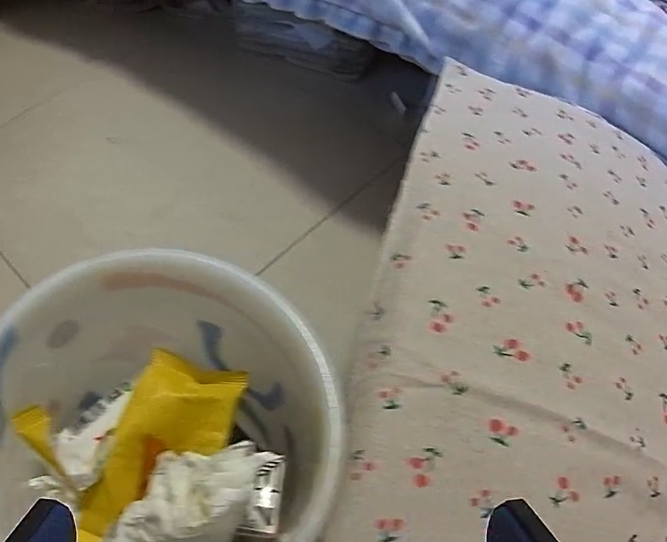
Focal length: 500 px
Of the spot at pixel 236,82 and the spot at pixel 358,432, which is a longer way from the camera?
The spot at pixel 236,82.
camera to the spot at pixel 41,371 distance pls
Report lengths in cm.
24.0 cm.
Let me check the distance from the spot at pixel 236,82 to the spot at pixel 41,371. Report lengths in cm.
73.8 cm.
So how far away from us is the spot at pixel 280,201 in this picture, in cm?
69.6 cm.
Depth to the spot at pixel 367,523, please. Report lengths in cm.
18.1 cm.
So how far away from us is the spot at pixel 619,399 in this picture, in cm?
22.8 cm.
